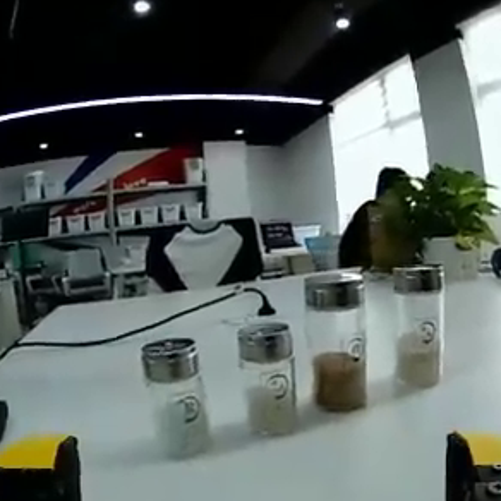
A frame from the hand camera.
Is the seasoning bottle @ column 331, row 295 over 3.1 cm wide?
Answer:
yes
Direction check: does moving the light strip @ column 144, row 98 to the potted plant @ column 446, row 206 mean going left or right in the image?
Answer:
right
Toward the seasoning bottle: must the potted plant shift left or right in the frame?
Answer:
left
Is the seasoning bottle a place that the potted plant reaches by moving closer to the camera or farther from the camera?
Answer:
closer
which direction in depth does the light strip travel to get to the seasoning bottle: farther from the camera or closer to it?
Answer:
closer
